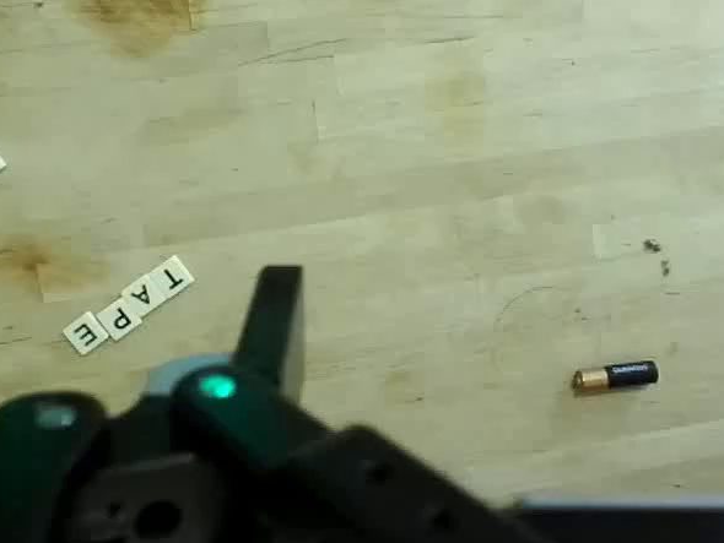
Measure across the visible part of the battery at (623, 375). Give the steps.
Real span ≈ 5.3 cm
Edges: (571, 384), (656, 370)
Apparent span = sqrt((656 - 571)^2 + (384 - 370)^2) = 86 px
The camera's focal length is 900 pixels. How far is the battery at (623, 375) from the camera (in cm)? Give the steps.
Depth = focal length * real span / apparent span = 900 * 5.3 / 86 = 55.5 cm
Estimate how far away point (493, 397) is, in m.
0.551
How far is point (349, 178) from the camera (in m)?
0.520
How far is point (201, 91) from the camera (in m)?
0.502
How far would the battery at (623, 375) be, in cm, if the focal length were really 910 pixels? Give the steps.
Depth = focal length * real span / apparent span = 910 * 5.3 / 86 = 56.1 cm
